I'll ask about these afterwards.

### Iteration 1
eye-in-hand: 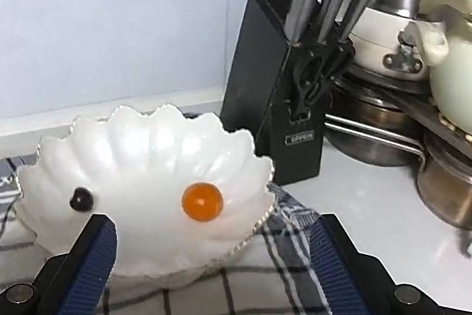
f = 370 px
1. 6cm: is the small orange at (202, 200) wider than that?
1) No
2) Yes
1) No

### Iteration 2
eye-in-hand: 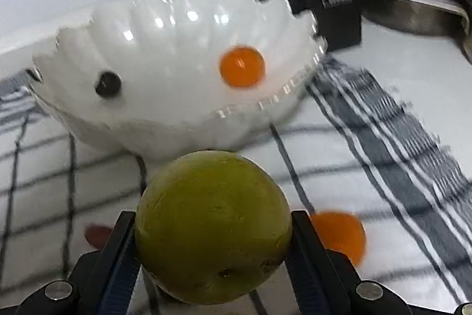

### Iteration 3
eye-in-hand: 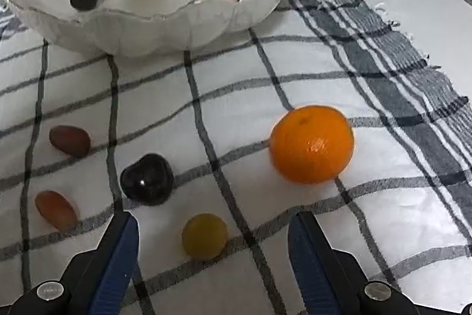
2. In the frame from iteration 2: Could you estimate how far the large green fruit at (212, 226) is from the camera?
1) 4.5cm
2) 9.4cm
2) 9.4cm
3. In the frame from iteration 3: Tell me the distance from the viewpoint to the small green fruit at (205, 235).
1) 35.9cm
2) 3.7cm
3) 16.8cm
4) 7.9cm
3) 16.8cm
